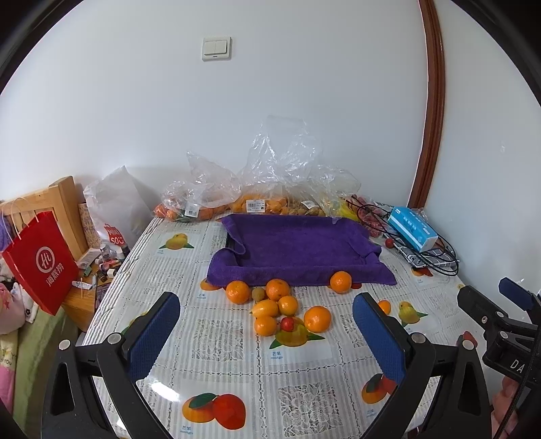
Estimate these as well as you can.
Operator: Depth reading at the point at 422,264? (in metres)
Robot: 0.421
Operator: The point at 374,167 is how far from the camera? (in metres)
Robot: 0.659
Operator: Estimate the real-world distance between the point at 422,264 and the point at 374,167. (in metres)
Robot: 0.401
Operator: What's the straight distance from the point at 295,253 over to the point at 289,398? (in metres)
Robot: 0.310
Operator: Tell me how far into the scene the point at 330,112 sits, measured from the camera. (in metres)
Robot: 0.555
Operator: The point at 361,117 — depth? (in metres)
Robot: 0.561
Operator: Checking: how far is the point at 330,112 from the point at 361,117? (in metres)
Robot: 0.115
